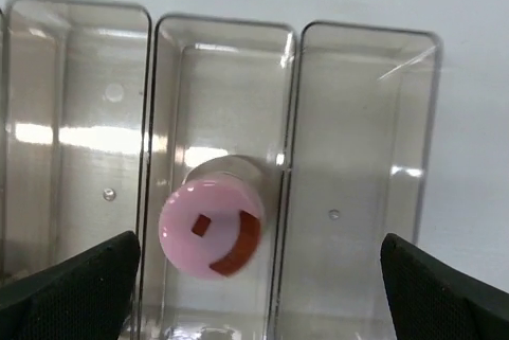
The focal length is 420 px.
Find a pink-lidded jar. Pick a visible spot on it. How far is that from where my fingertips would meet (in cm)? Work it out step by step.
Where the fingertips would meet: at (258, 242), depth ≈ 14.9 cm
Pink-lidded jar: at (211, 226), depth ≈ 18.6 cm
Forward = object depth − fingertip depth = 18.6 − 14.9 = 3.7 cm
Right of the fingertips ≈ -2.3 cm
Down from the fingertips ≈ -0.2 cm
Straight-line distance = √(forward² + right² + down²) = √(3.7² + (-2.3)² + (-0.2)²) = 4.4 cm
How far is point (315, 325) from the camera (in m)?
0.306
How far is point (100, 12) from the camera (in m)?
0.274
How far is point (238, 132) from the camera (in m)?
0.291
